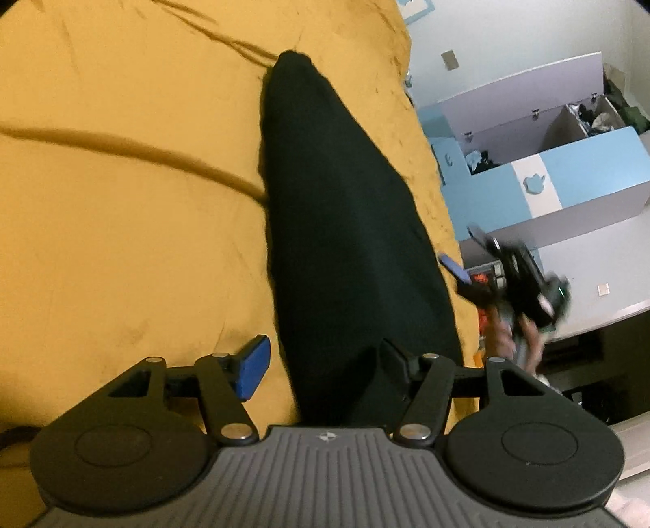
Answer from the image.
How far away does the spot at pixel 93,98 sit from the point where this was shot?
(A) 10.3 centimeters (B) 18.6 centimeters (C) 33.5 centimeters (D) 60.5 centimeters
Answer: (A) 10.3 centimeters
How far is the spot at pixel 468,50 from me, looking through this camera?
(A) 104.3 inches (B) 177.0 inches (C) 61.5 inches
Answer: (C) 61.5 inches
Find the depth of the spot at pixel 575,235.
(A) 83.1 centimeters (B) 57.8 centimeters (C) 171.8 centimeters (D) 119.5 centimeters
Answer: (C) 171.8 centimeters
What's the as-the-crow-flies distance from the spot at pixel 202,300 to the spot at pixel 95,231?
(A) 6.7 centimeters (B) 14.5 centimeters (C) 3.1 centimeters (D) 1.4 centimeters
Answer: (A) 6.7 centimeters
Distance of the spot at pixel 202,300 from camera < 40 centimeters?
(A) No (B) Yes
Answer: (B) Yes
